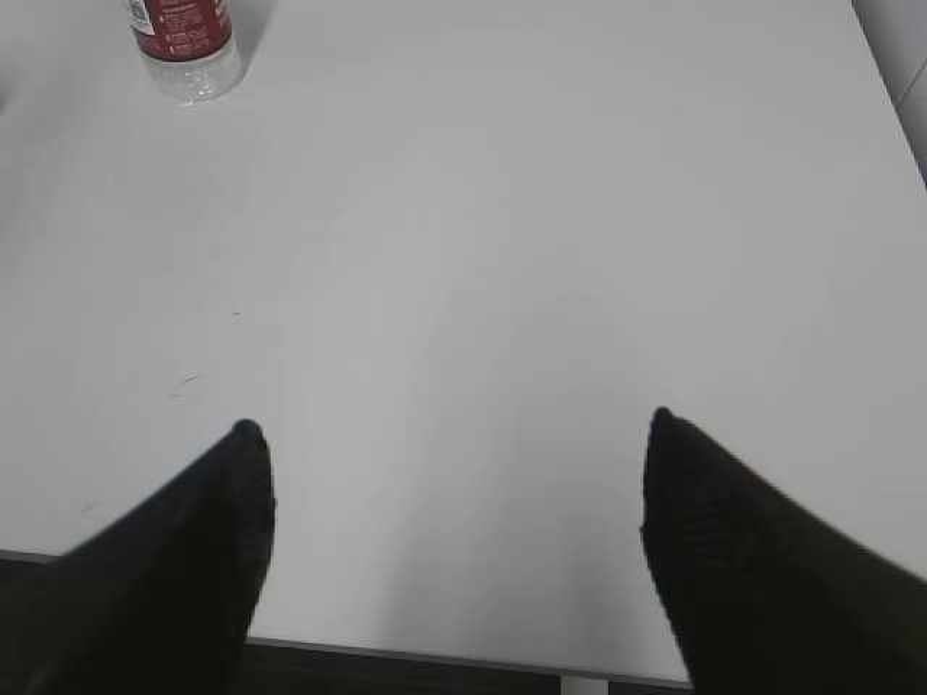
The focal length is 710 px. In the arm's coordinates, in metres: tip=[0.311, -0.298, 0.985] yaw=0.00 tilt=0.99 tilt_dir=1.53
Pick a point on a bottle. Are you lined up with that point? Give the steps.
Bottle: pixel (184, 36)
Where the gripper would land if lowered vertically: (419, 658)
Gap right in the picture ≈ -0.161 m
Gap up in the picture ≈ 0.368 m
Picture right, in the arm's axes = (cos(yaw), sin(yaw)) = (cos(0.00), sin(0.00)) = (1.000, 0.000)
Picture up, in the arm's axes = (-sin(yaw), cos(yaw)) = (0.000, 1.000)
Move = gap right · picture right + gap up · picture up = -0.161 · (1.000, 0.000) + 0.368 · (0.000, 1.000) = (-0.161, 0.368) m
New position = tip + move = (0.311, -0.298) + (-0.161, 0.368) = (0.150, 0.070) m
Length of the move = √((-0.161)² + 0.368²) = 0.402 m
Lined up (within 0.02 m)? 0.402 ≥ 0.02, so no
